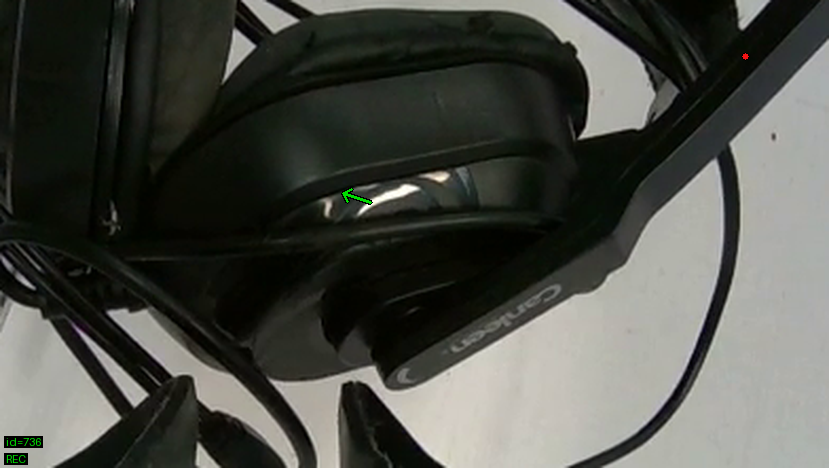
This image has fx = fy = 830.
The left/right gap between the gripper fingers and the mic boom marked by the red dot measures three inches right.
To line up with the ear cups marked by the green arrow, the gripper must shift right.
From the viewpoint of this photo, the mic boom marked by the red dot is five inches away.
